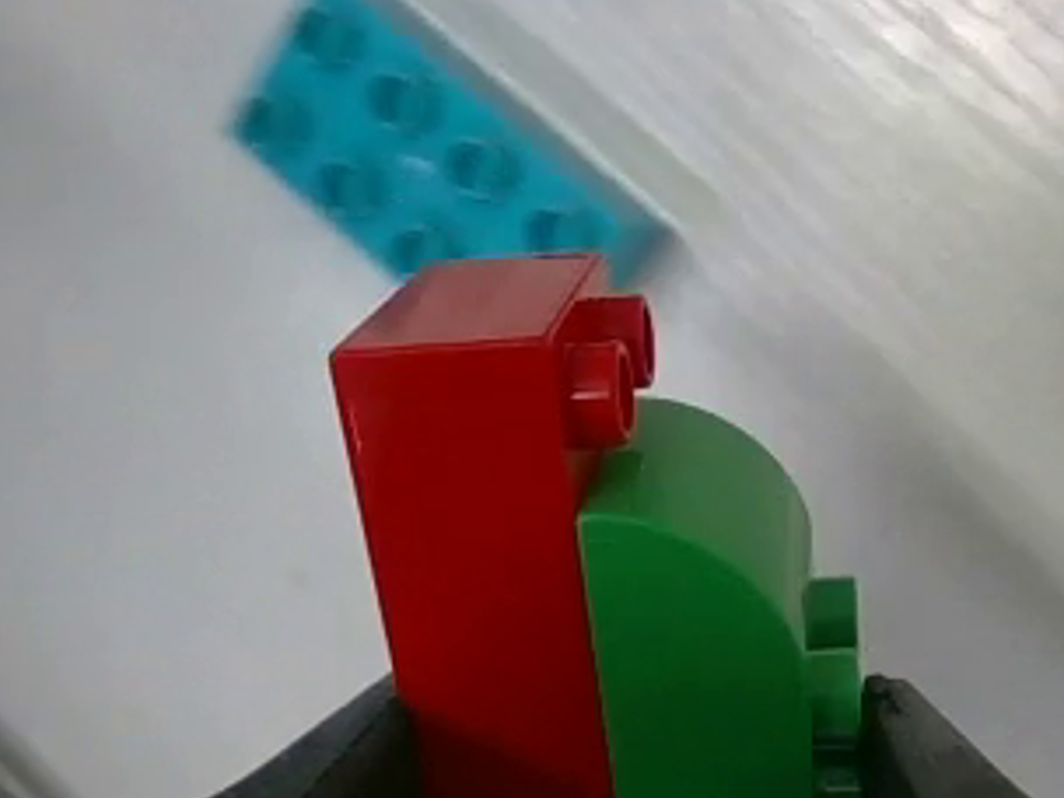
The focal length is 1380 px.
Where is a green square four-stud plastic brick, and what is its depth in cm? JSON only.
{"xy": [722, 645], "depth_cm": 12.3}
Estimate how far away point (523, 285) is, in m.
0.13
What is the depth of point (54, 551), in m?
0.26
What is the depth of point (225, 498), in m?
0.25
